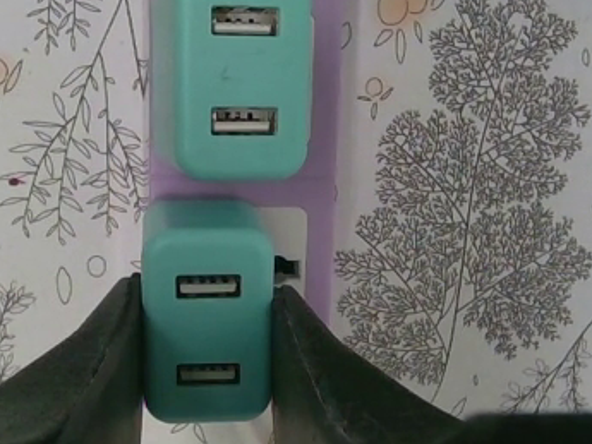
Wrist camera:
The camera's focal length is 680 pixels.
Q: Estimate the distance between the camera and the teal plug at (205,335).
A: 0.129 m
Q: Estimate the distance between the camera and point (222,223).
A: 0.130 m
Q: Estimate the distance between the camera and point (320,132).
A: 0.176 m
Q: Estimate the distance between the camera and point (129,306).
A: 0.123 m
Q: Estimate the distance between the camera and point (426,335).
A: 0.231 m
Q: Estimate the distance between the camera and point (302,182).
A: 0.177 m
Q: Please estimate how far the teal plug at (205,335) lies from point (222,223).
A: 0.022 m
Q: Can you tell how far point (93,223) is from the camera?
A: 0.194 m
